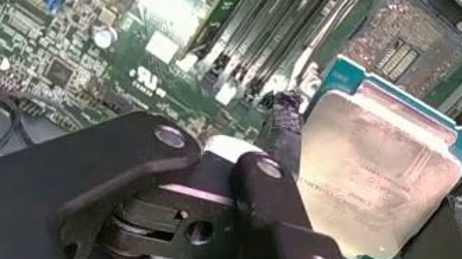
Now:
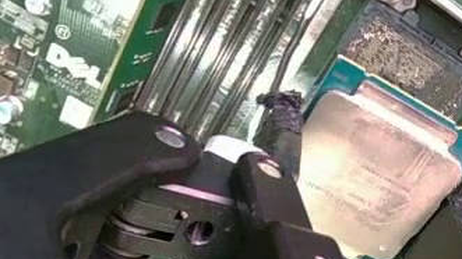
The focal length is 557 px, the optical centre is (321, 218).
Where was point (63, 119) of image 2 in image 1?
[148, 49]
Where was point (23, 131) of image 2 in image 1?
[113, 56]
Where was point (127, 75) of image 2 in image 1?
[215, 17]
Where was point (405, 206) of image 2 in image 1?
moved
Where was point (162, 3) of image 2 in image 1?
out of view
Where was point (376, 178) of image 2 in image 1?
moved
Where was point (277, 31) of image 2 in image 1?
out of view
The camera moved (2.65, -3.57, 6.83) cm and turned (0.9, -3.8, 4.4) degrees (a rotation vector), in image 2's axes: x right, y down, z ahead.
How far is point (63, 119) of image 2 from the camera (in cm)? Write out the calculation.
In image 1: (148, 49)
Lens distortion: small
With the camera's turn undone = (148, 49) rotated by (-0.9, 3.8, -4.4) degrees = (177, 74)
Disparity in x = 177 - 63 = 114 px
Pixels from centre = 177 - 321 = -144 px
Depth = (focal length × move right - pixels from centre × move ahead) / disparity = (557 × 2.65 - (-144) × 6.83) / 114 = (1476.05 - (-983.52)) / 114 = 2459.57 / 114 = 21.6 cm
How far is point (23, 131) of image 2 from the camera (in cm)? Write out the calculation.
In image 1: (113, 56)
Lens distortion: small
With the camera's turn undone = (113, 56) rotated by (-0.9, 3.8, -4.4) degrees = (144, 84)
Disparity in x = 144 - 23 = 121 px
Pixels from centre = 144 - 321 = -177 px
Depth = (focal length × move right - pixels from centre × move ahead) / disparity = (557 × 2.65 - (-177) × 6.83) / 121 = (1476.05 - (-1208.91)) / 121 = 2684.96 / 121 = 22.2 cm
